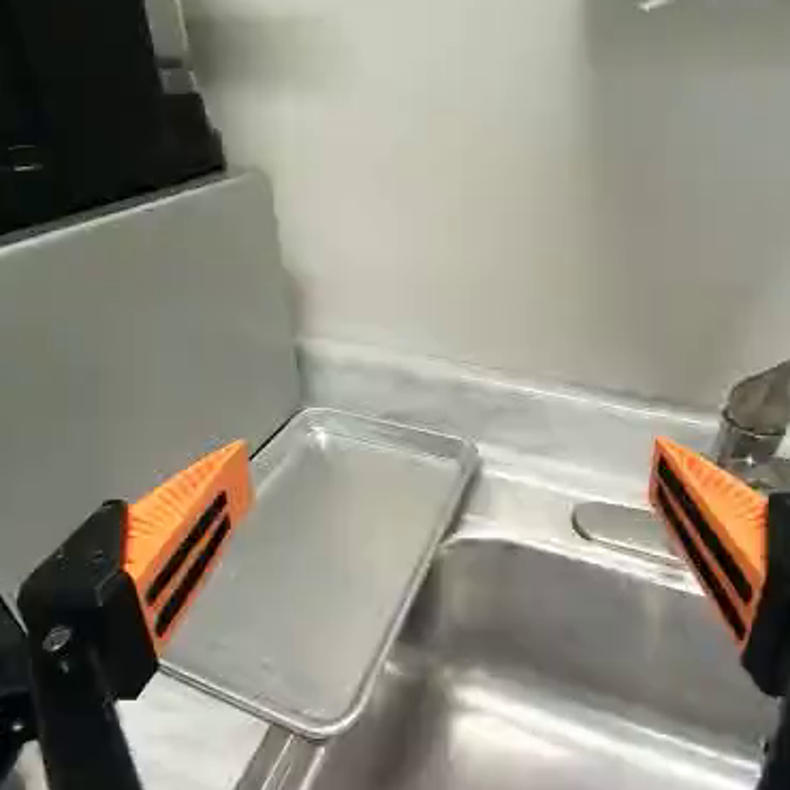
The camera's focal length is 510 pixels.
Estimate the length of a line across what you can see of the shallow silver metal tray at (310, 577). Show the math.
Physical size ≈ 29.6 cm
Edges: (249, 709), (384, 423)
Apparent size = √((384 − 249)² + (709 − 423)²) = 316 px
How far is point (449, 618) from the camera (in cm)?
49.6
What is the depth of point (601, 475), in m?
0.551
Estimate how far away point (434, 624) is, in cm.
48.1
